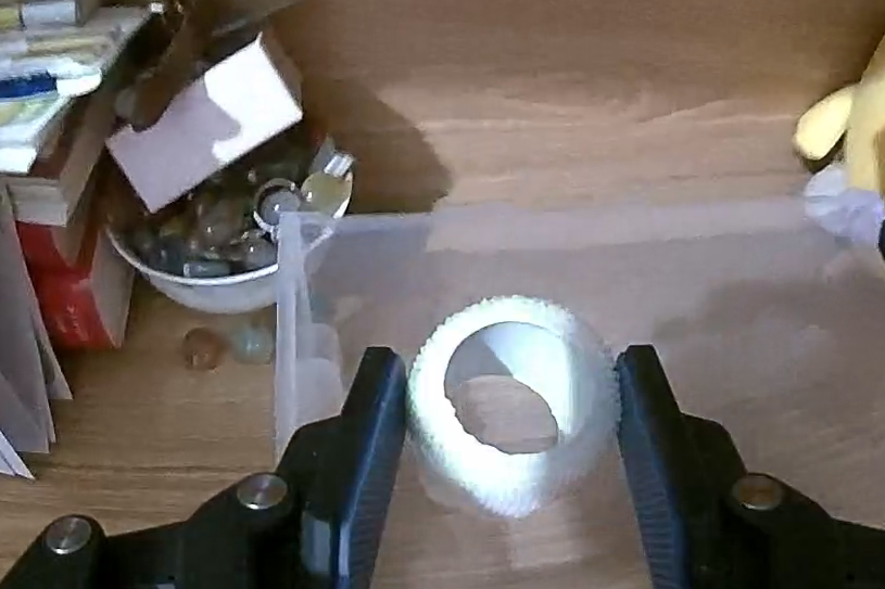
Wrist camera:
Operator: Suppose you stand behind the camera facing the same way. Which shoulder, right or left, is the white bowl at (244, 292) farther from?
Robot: Right.
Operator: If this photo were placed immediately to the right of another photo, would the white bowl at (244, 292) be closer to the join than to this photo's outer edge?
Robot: Yes.
